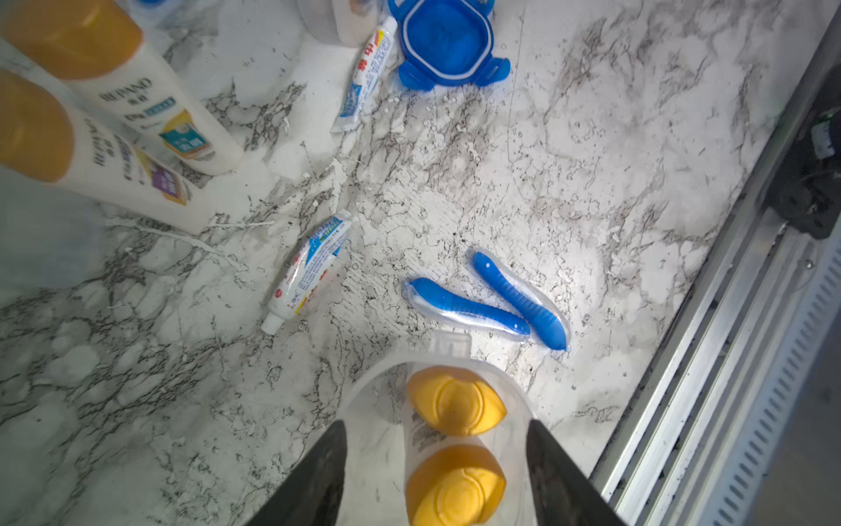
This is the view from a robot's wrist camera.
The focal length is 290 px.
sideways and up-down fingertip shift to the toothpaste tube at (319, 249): left 3.2 inches, up 0.1 inches
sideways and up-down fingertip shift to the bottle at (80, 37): left 5.6 inches, up 4.4 inches
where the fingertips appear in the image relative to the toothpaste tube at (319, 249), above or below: below
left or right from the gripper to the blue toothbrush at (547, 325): right
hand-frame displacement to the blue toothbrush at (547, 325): right 3.7 inches, down 2.2 inches, forward 4.9 inches
